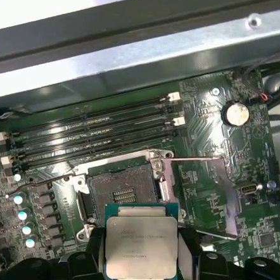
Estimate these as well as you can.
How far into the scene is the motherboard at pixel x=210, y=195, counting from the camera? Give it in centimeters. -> 23.6 cm
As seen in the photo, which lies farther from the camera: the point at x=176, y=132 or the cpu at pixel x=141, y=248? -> the point at x=176, y=132
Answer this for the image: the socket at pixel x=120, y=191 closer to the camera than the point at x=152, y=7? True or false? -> false
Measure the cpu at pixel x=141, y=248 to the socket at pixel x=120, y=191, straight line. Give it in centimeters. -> 8.1 cm
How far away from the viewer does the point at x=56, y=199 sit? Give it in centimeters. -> 22.6 cm
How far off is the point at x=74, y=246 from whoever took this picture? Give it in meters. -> 0.231 m
